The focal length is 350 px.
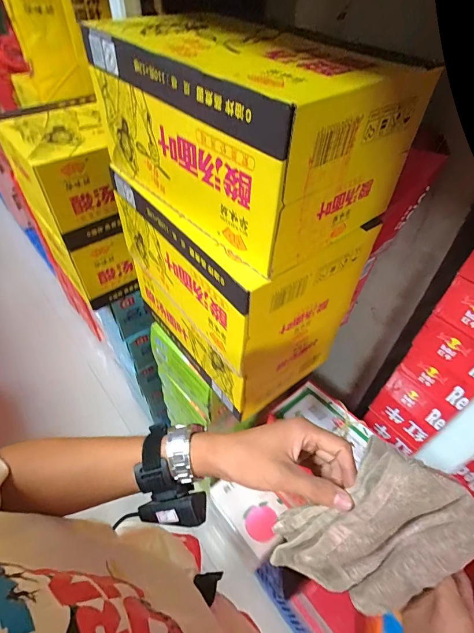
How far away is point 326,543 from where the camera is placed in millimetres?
312

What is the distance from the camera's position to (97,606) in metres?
0.257

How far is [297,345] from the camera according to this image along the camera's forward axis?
0.650m

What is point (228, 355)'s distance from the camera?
571 millimetres

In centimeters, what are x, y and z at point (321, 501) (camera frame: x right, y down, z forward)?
(7.5, 16.3, 30.4)

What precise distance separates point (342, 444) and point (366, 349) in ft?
2.480

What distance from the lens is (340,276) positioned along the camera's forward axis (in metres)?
0.559

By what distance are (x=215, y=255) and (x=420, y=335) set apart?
50.7cm

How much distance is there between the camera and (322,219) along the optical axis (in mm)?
438

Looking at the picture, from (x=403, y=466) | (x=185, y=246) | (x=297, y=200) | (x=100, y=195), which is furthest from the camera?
(x=100, y=195)

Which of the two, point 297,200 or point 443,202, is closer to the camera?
point 297,200

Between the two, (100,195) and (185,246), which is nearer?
(185,246)

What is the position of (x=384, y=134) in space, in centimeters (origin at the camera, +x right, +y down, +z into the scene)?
(17.6, -21.8, 41.3)

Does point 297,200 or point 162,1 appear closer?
point 297,200

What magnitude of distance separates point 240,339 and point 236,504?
2.762 ft

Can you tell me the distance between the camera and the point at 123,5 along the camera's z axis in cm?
59.7

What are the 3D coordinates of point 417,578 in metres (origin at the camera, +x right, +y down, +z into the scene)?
(0.163, 0.236, 0.311)

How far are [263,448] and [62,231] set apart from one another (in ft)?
2.109

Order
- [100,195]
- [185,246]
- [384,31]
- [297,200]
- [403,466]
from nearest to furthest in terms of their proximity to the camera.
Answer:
[403,466] < [297,200] < [185,246] < [384,31] < [100,195]

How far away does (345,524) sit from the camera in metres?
0.307

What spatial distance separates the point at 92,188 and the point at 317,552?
710 millimetres

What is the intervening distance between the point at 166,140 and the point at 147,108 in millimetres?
48

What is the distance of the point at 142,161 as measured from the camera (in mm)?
527
